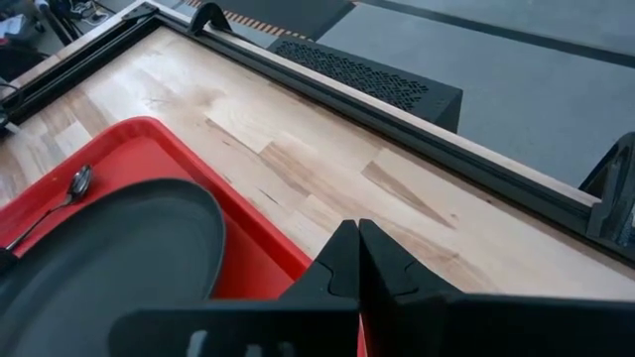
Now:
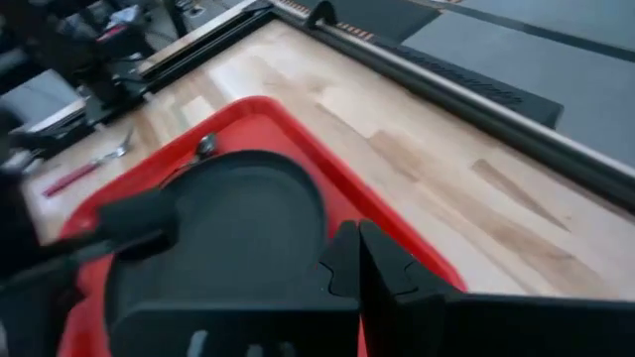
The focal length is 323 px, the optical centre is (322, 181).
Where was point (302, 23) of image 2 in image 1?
[186, 29]
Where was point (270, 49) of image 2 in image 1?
[156, 60]
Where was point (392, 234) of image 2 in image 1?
[283, 258]
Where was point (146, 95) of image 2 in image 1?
[9, 127]
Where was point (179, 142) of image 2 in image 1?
[47, 181]
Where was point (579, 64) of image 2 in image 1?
[482, 47]
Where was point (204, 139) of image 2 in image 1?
[78, 174]
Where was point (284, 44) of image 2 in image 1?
[171, 54]
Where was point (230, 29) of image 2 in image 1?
[111, 41]
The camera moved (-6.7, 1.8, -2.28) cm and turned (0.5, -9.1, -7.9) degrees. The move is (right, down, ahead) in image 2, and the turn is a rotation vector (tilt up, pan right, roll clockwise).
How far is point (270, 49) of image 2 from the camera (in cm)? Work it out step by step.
Same point in image 1: (156, 60)
Lens distortion: small
Corrected for the turn = (156, 60) rotated by (-0.5, 9.1, 7.9) degrees = (233, 54)
Shift in x = 233 - 270 = -37 px
Pixels from centre = 233 - 322 = -89 px
Depth = (focal length · move right - pixels from centre · move ahead) / shift = (323 · (-6.7) - (-89) · (-2.28)) / (-37) = (-2164.1 - 202.92) / (-37) = -2367.02 / (-37) = 64.0 cm
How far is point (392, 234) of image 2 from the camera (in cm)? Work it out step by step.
Same point in image 1: (283, 258)
Lens distortion: small
Corrected for the turn = (283, 258) rotated by (-0.5, 9.1, 7.9) degrees = (324, 258)
Shift in x = 324 - 392 = -68 px
Pixels from centre = 324 - 322 = 2 px
Depth = (focal length · move right - pixels from centre · move ahead) / shift = (323 · (-6.7) - 2 · (-2.28)) / (-68) = (-2164.1 - (-4.56)) / (-68) = -2159.54 / (-68) = 31.8 cm
